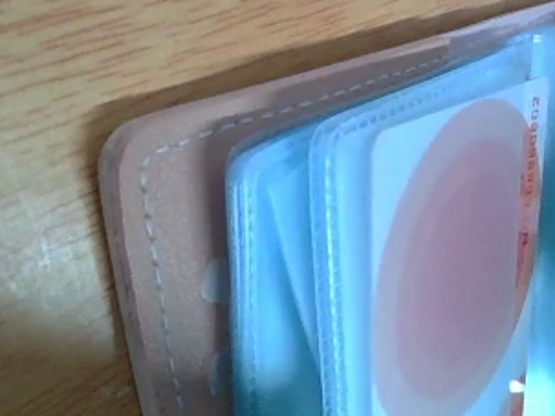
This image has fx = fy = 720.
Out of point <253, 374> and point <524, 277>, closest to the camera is point <253, 374>.
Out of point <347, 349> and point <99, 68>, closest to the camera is point <99, 68>.
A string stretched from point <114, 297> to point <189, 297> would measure 0.009 m.
